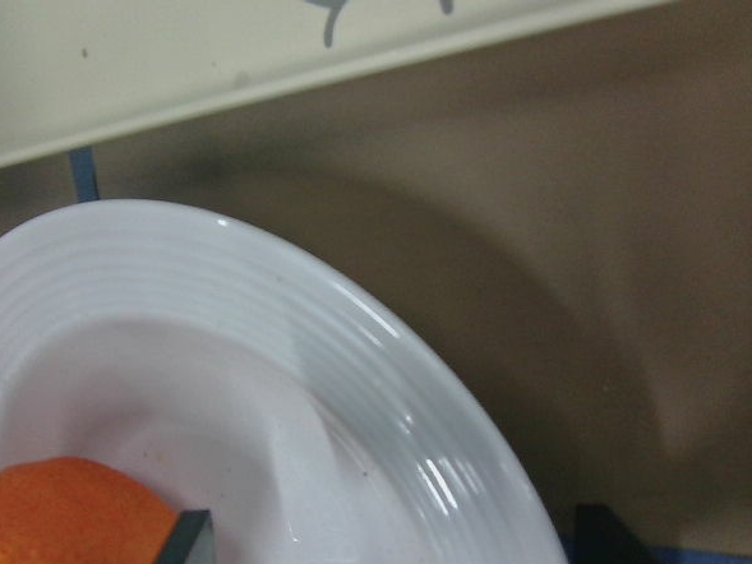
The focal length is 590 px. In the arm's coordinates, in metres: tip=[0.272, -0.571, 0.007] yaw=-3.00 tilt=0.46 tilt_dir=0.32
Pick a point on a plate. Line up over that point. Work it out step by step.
Plate: pixel (160, 341)
Spot straight below the gripper: (390, 523)
Error right in the image: about -0.064 m
Error up in the image: about 0.047 m
Image right, in the arm's axes = (cos(yaw), sin(yaw)) = (cos(-3.00), sin(-3.00)) = (-0.990, -0.141)
Image up, in the arm's axes = (-sin(yaw), cos(yaw)) = (0.141, -0.990)
Move = error right * image right + error up * image up = -0.064 * (-0.990, -0.141) + 0.047 * (0.141, -0.990) = (0.070, -0.038) m
Goal = tip + move = (0.272, -0.571) + (0.070, -0.038) = (0.342, -0.609) m
Length of the move = sqrt(0.070^2 + (-0.038)^2) = 0.080 m
Lined up before moving (within 0.02 m)? 0.080 >= 0.02, so no
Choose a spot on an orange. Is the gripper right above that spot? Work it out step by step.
Orange: pixel (50, 532)
Spot straight below the gripper: (390, 523)
Error right in the image: about -0.077 m
Error up in the image: about 0.002 m
Image right, in the arm's axes = (cos(yaw), sin(yaw)) = (cos(-3.00), sin(-3.00)) = (-0.990, -0.141)
Image up, in the arm's axes = (-sin(yaw), cos(yaw)) = (0.141, -0.990)
Move = error right * image right + error up * image up = -0.077 * (-0.990, -0.141) + 0.002 * (0.141, -0.990) = (0.077, 0.009) m
Goal = tip + move = (0.272, -0.571) + (0.077, 0.009) = (0.349, -0.562) m
Length of the move = sqrt(0.077^2 + 0.009^2) = 0.078 m
Lined up (within 0.02 m)? 0.078 >= 0.02, so no
